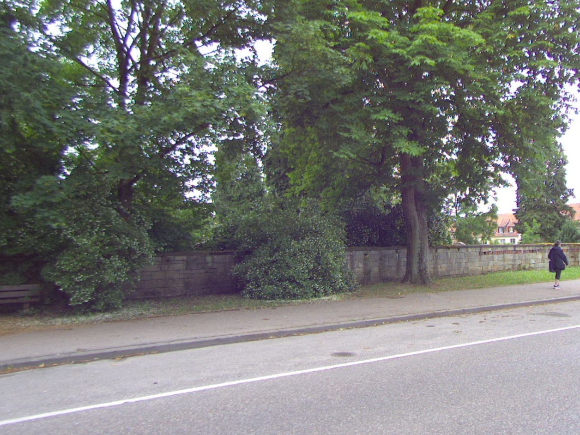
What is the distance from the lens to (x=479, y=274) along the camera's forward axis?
58.7ft

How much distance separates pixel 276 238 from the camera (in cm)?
1317

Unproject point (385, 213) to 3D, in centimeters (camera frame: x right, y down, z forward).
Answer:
(386, -17, 1814)

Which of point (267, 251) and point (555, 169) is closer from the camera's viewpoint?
point (267, 251)

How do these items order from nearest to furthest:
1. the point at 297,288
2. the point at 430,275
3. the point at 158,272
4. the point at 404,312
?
the point at 404,312 < the point at 297,288 < the point at 158,272 < the point at 430,275

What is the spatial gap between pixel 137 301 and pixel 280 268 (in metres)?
3.76

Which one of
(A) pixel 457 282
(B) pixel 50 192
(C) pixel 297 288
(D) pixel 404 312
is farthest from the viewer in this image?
(A) pixel 457 282

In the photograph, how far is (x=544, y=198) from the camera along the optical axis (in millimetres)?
56123

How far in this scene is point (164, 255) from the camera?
13879mm

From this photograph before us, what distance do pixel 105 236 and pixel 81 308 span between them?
166 centimetres

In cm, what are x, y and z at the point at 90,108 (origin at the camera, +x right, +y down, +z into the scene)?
(-415, -219, 994)

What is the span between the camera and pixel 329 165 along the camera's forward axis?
21.8 metres

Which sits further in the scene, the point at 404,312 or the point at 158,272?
the point at 158,272

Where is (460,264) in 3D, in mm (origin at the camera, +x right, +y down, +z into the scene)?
(7495, 1989, 19462)

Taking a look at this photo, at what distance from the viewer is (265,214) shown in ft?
47.4

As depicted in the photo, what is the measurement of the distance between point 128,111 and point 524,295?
11.0 m

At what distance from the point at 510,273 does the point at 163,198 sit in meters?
13.9

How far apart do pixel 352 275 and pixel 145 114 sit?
25.4ft

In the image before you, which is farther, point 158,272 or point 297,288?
point 158,272

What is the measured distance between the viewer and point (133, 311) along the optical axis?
10313 mm

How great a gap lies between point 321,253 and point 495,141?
34.8 ft

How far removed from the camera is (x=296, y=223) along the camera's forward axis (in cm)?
1325

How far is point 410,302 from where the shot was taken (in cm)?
1120
